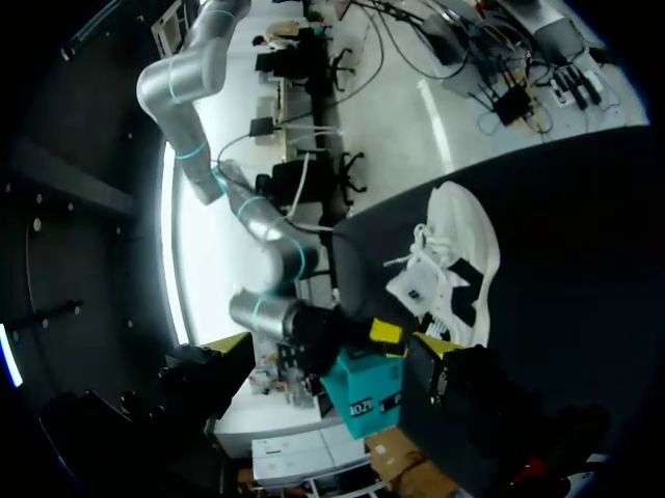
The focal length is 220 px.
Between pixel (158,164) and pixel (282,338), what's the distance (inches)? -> 133 inches
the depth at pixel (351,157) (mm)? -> 2407 millimetres
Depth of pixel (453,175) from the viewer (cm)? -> 31 centimetres
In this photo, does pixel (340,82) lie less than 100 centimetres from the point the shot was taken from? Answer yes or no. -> no
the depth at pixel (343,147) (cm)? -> 259 centimetres
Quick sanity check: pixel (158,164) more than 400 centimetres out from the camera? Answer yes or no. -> no
